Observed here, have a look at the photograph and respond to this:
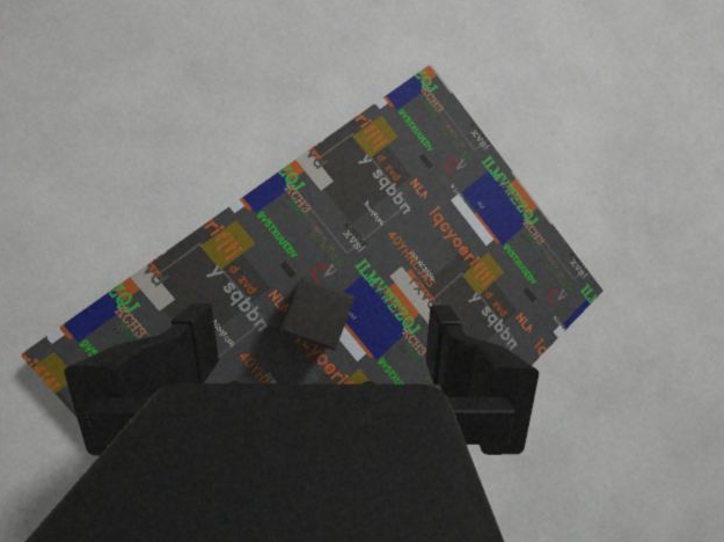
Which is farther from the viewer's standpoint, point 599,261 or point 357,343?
point 599,261

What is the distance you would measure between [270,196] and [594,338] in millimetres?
205

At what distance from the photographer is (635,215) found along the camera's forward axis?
8.63 inches

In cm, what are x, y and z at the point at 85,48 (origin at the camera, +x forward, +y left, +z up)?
(16.5, 13.4, 10.8)

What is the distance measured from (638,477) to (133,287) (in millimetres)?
296

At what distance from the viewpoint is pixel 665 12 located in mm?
238

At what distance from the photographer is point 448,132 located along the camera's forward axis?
0.19m

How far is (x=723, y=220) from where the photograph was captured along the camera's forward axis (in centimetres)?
23.3

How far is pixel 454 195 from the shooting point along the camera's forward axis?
0.606ft

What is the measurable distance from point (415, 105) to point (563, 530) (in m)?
0.25

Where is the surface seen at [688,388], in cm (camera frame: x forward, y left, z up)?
(21.7, -20.7, -7.4)

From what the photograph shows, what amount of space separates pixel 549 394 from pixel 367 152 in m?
0.17

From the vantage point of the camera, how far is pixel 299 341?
163 mm

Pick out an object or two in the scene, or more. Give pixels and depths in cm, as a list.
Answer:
- book [367, 236]: 17.4 cm
- block [317, 314]: 14.2 cm

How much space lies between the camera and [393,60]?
19.6 cm

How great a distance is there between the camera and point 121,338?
0.15 meters

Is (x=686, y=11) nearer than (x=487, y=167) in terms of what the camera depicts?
No

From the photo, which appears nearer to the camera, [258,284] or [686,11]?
[258,284]
